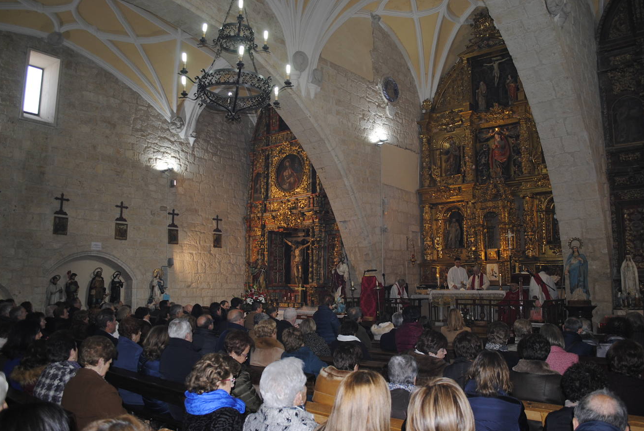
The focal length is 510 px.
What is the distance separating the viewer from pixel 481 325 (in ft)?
32.6

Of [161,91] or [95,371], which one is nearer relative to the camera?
[95,371]

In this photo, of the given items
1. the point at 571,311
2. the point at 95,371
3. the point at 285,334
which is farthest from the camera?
the point at 571,311

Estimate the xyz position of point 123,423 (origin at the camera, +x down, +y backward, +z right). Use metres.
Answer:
(0.69, -1.69, -0.65)

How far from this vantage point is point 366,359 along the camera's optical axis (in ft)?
17.3

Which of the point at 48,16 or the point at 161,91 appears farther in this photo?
the point at 161,91

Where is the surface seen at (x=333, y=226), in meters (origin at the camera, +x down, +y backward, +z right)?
(0.37, -17.03, 0.40)

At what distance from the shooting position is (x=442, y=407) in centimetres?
203

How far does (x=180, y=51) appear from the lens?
1556cm

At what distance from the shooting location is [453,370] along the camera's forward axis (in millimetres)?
4049

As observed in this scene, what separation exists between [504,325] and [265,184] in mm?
14345

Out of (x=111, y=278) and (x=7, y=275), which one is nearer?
(x=7, y=275)

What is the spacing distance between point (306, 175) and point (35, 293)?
8.84 meters

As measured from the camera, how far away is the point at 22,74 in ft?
43.5

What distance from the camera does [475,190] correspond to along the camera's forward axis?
15663 millimetres

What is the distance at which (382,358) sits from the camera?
5987mm

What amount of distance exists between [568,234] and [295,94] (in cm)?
698

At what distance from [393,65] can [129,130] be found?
843cm

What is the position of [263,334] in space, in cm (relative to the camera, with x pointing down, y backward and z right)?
(127, -545, -63)

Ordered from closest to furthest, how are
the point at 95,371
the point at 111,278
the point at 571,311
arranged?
the point at 95,371 → the point at 571,311 → the point at 111,278

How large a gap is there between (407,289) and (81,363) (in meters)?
11.4

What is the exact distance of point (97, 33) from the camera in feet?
46.7

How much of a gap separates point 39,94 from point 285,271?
9.52 meters
